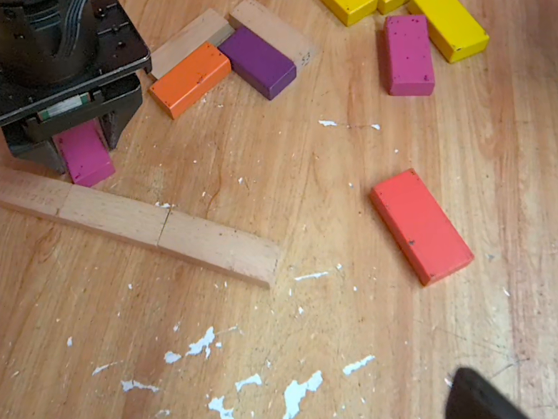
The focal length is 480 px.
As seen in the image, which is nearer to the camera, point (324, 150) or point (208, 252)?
point (208, 252)

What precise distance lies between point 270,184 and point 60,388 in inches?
6.98

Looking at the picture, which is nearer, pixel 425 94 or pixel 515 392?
pixel 515 392

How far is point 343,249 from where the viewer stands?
12.69 inches

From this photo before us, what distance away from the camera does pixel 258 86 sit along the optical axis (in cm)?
36.1

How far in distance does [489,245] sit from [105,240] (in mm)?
244

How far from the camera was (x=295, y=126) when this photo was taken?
35.5 centimetres

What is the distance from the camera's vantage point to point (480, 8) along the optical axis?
1.275 ft

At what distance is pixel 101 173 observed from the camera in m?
0.337

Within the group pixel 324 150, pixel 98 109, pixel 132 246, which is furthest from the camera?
pixel 324 150

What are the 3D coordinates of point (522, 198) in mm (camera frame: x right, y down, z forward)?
(149, -10, 331)

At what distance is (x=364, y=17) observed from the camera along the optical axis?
389mm

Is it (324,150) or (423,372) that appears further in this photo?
(324,150)

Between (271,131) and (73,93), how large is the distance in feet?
0.492

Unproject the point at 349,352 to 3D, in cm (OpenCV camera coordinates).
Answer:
(3.7, 7.2, 30.0)

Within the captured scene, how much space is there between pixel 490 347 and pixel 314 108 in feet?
0.571

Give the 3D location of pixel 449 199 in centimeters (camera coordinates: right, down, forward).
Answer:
(10.6, -0.9, 33.2)

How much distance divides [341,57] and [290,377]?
0.717ft

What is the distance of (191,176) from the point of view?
34.3 centimetres

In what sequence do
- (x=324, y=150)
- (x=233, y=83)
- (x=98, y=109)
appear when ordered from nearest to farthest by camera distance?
(x=98, y=109)
(x=324, y=150)
(x=233, y=83)

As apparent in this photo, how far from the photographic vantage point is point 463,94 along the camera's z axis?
1.185 feet

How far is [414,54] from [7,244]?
1.052 ft

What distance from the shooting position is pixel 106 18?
262 millimetres
